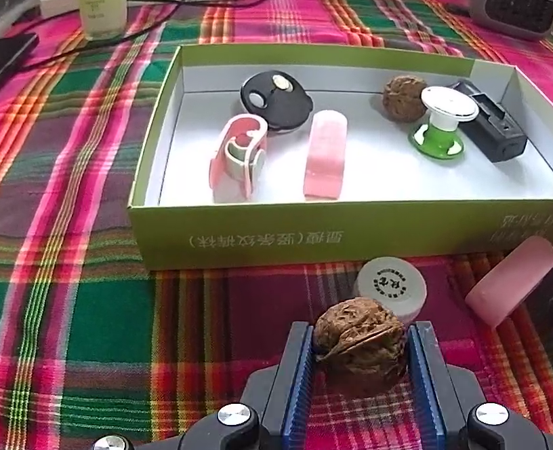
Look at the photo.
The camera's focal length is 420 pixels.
depth of pixel (270, 165) relative to pixel (53, 300), how much more
(in centimeters) -> Roughly 5.6 cm.
Which is closest to the camera between pixel (145, 194) and pixel (394, 444)? -> Pixel (394, 444).
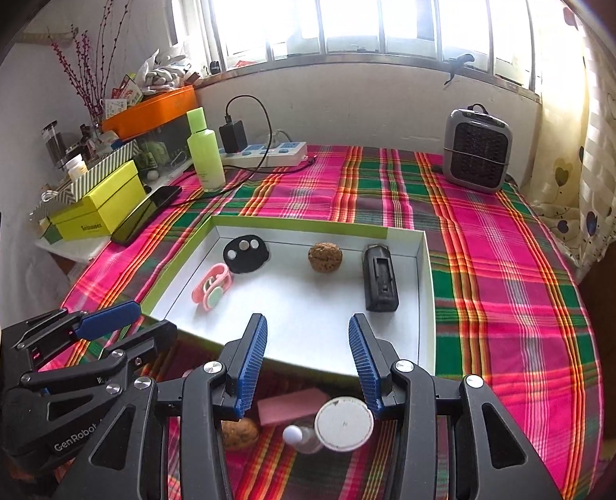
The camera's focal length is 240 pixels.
depth of pixel (272, 163) relative to pixel (455, 392), how much more
(in centimeters) -> Roughly 38.0 cm.
Which is closest to the camera between pixel (511, 244) and pixel (319, 321)? -> Pixel (319, 321).
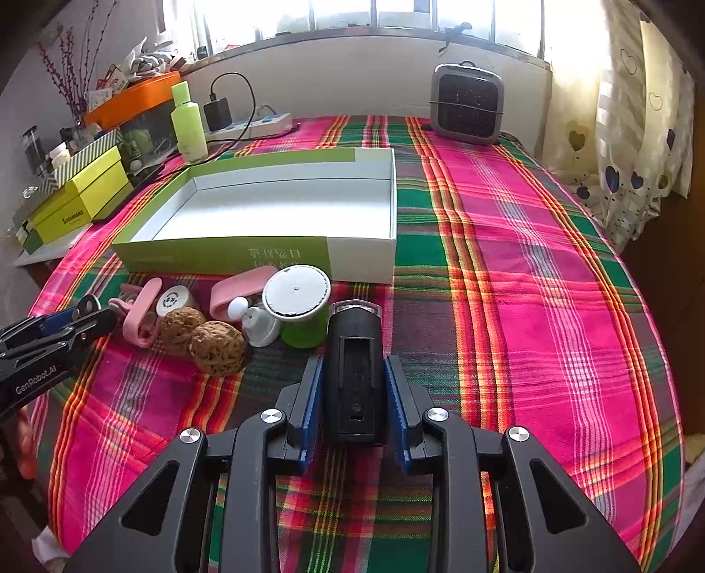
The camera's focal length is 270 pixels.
depth of pixel (320, 70) relative to pixel (201, 268), how much more
(in centimeters) -> Roughly 28.7 cm.
Which is closest to the camera between pixel (303, 481) and pixel (274, 127)? -> Pixel (303, 481).
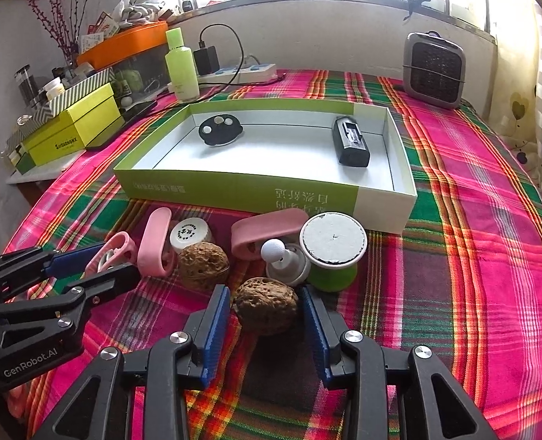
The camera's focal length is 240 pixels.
depth of pixel (85, 148) relative to pixel (219, 386), how much more
(in centimeters) -> Roughly 23.7 cm.
Which is closest to the camera between pixel (411, 238) and pixel (300, 343)? -> Pixel (300, 343).
